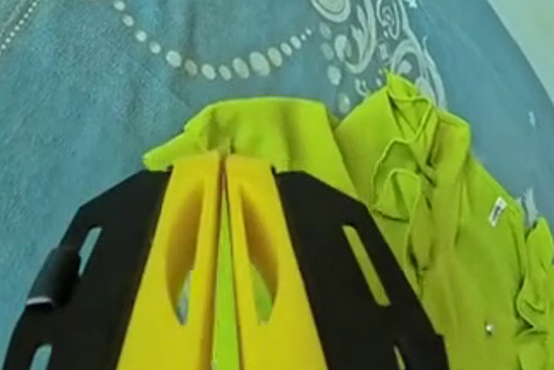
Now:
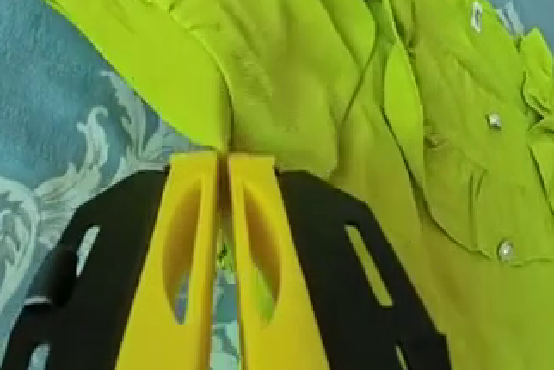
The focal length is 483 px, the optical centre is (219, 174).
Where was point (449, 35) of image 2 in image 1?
[465, 241]
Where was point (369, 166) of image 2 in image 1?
out of view
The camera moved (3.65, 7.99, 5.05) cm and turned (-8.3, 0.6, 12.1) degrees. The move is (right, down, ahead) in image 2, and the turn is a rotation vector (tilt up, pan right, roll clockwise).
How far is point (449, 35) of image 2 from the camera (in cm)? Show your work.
In image 1: (465, 241)
Lens distortion: too large to triangulate
Depth by eye ≈ 45.5 cm
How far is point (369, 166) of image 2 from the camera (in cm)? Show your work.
In image 1: out of view, so can't triangulate
Depth by eye ≈ 31.8 cm
